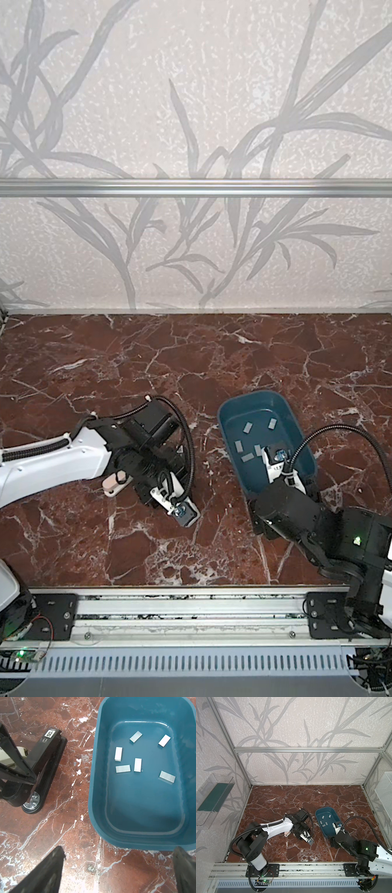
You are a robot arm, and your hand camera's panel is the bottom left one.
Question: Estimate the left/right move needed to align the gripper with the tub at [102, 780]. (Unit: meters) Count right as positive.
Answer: -0.022

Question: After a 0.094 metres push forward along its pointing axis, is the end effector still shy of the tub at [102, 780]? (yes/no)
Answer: yes

